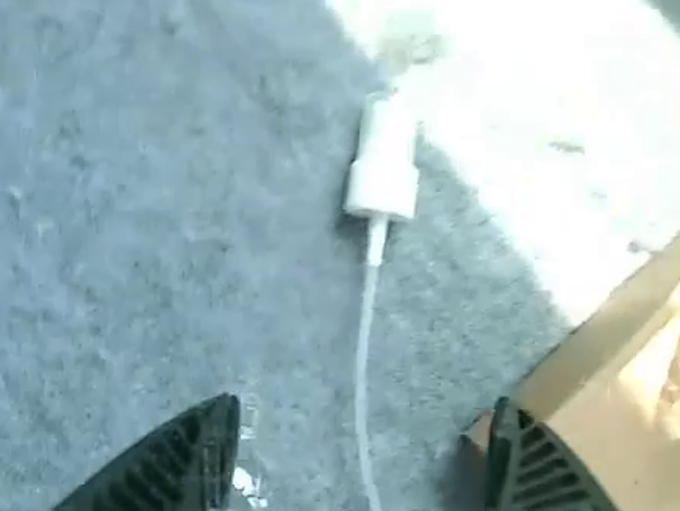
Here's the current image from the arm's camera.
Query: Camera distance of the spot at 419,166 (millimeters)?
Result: That's 247 millimeters.
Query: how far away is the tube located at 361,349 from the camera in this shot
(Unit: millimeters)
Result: It's about 241 millimeters away.
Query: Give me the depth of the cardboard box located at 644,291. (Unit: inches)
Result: About 9.1 inches.
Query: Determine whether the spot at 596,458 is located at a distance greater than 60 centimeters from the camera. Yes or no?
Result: no
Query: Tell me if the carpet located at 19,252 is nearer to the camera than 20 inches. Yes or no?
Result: yes
